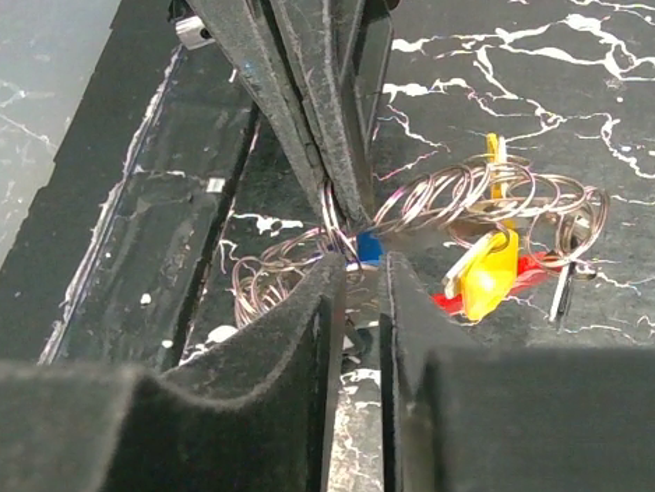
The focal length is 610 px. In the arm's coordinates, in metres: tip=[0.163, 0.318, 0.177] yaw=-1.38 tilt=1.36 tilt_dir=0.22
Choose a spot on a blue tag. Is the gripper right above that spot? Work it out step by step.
Blue tag: pixel (366, 242)
Going straight down, the gripper lands at: (416, 386)
Offset right in the image ≈ -0.001 m
Offset up in the image ≈ 0.014 m
Image right, in the arm's axes = (cos(yaw), sin(yaw)) = (cos(-1.38), sin(-1.38)) = (0.190, -0.982)
Image up, in the arm's axes = (-sin(yaw), cos(yaw)) = (0.982, 0.190)
Move = offset right × image right + offset up × image up = -0.001 × (0.190, -0.982) + 0.014 × (0.982, 0.190) = (0.014, 0.004) m
Target = tip + move = (0.163, 0.318) + (0.014, 0.004) = (0.177, 0.322) m
Distance to move = √(0.014² + 0.004²) = 0.015 m
Lined up (within 0.02 m)? 0.015 < 0.02, so yes
